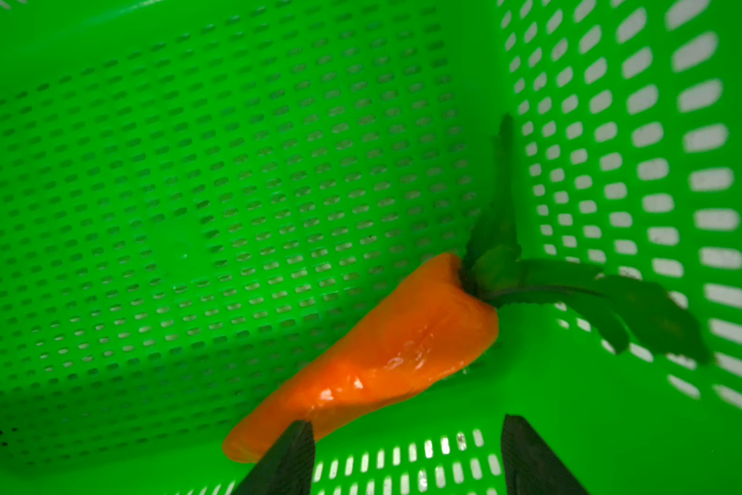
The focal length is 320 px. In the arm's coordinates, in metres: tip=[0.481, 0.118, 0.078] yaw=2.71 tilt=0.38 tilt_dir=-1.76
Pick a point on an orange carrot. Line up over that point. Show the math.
Orange carrot: pixel (378, 353)
Going straight down, the gripper lands at: (406, 393)
Error right in the image: about -0.011 m
Error up in the image: about 0.014 m
Image right, in the arm's axes = (cos(yaw), sin(yaw)) = (cos(2.71), sin(2.71)) = (-0.908, 0.418)
Image up, in the arm's axes = (-sin(yaw), cos(yaw)) = (-0.418, -0.908)
Move = error right * image right + error up * image up = -0.011 * (-0.908, 0.418) + 0.014 * (-0.418, -0.908) = (0.004, -0.017) m
Target = tip + move = (0.481, 0.118) + (0.004, -0.017) = (0.485, 0.101) m
Distance to move = sqrt(0.004^2 + (-0.017)^2) = 0.017 m
Lined up before moving (within 0.02 m)? 0.017 < 0.02, so yes
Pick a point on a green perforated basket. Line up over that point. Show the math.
Green perforated basket: pixel (204, 177)
Going straight down, the gripper lands at: (406, 393)
Error right in the image: about -0.097 m
Error up in the image: about 0.079 m
Image right, in the arm's axes = (cos(yaw), sin(yaw)) = (cos(2.71), sin(2.71)) = (-0.908, 0.418)
Image up, in the arm's axes = (-sin(yaw), cos(yaw)) = (-0.418, -0.908)
Move = error right * image right + error up * image up = -0.097 * (-0.908, 0.418) + 0.079 * (-0.418, -0.908) = (0.055, -0.112) m
Target = tip + move = (0.481, 0.118) + (0.055, -0.112) = (0.536, 0.006) m
Distance to move = sqrt(0.055^2 + (-0.112)^2) = 0.125 m
Lined up before moving (within 0.02 m)? 0.125 >= 0.02, so no
